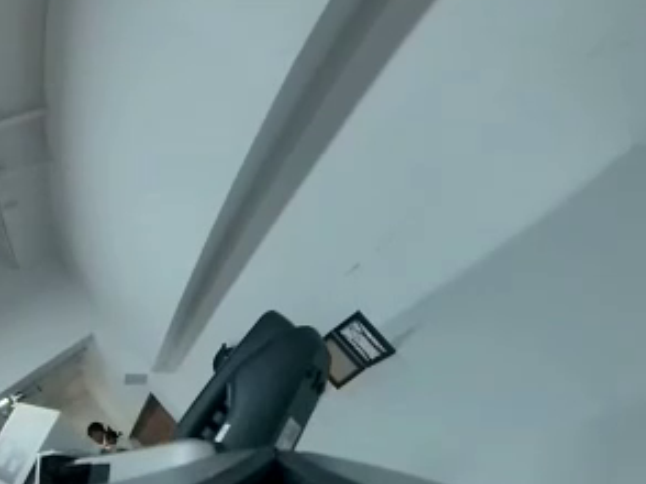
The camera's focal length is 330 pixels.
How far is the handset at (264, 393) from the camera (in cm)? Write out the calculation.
Physical size: about 6.5 cm
Opposite edges: (216, 367), (308, 417)
Size in the image = sqrt((308 - 216)^2 + (417 - 367)^2) = 105 px
Depth = focal length * physical size / size in the image = 330 * 6.5 / 105 = 20.4 cm
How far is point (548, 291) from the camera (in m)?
0.460
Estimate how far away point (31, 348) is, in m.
2.246
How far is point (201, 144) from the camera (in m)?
1.012
